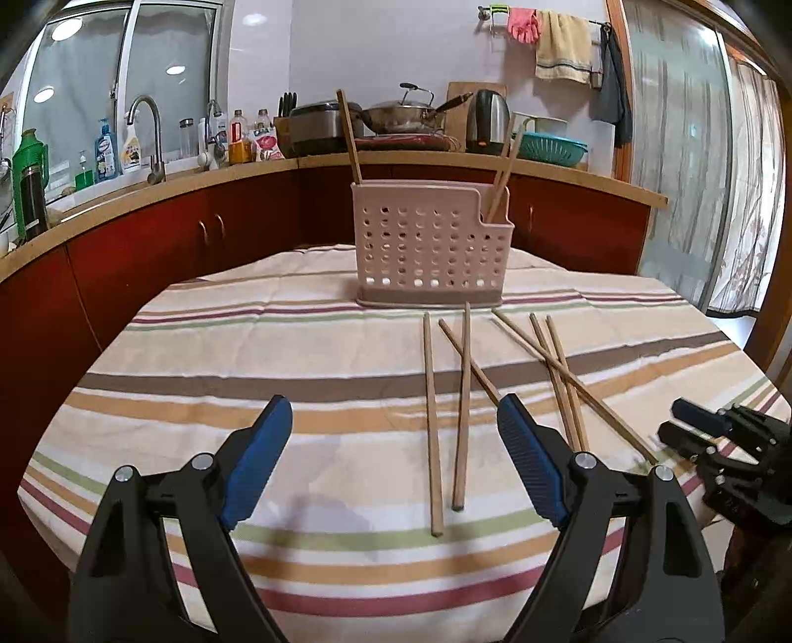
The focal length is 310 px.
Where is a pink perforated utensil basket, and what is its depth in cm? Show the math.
Location: (424, 246)
Edges: (355, 243), (510, 244)
Span in pixels = √((510 − 355)² + (244 − 243)²) = 155 px
Actual span ≈ 17.9 cm
Distance from the camera = focal length × actual span / span in pixels = 310 × 17.9 / 155 = 35.8 cm
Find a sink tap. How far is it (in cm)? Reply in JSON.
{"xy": [158, 166], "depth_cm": 76.5}
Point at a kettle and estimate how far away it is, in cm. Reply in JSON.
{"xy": [488, 112], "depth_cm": 72.9}
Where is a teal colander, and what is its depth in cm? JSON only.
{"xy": [545, 148], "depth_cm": 82.1}
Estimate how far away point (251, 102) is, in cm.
115.0
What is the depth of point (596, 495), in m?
0.057
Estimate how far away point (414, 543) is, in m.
0.139
